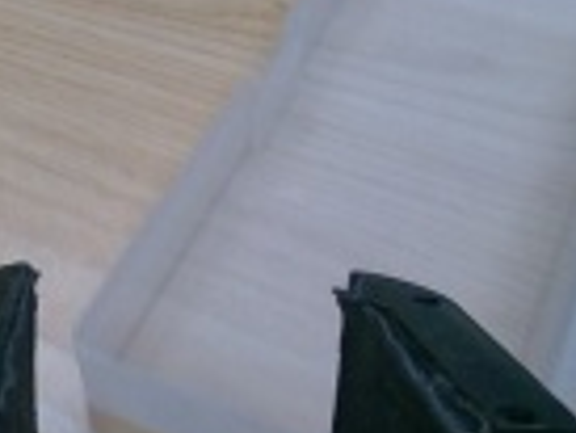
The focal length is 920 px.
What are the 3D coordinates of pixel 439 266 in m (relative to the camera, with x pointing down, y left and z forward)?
(0.010, -0.029, 0.189)

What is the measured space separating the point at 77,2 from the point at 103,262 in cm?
8.6

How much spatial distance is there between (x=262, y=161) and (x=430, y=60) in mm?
52

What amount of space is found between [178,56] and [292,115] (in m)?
0.03

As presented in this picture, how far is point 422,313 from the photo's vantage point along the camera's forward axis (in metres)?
0.09

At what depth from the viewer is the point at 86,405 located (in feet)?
0.53

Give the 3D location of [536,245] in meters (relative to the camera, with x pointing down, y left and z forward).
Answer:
(0.006, -0.048, 0.195)

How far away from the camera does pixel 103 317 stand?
0.569 ft

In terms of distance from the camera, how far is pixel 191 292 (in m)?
0.18

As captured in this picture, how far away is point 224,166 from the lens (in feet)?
0.66

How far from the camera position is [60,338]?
17.0 cm

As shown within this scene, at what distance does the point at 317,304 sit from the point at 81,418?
0.166ft

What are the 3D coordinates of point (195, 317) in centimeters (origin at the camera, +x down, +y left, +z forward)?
(1.9, 1.8, 17.6)

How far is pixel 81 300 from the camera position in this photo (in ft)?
0.58

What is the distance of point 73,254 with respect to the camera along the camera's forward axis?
183 millimetres

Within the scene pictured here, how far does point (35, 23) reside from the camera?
0.759 feet

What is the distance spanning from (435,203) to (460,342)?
11.4cm
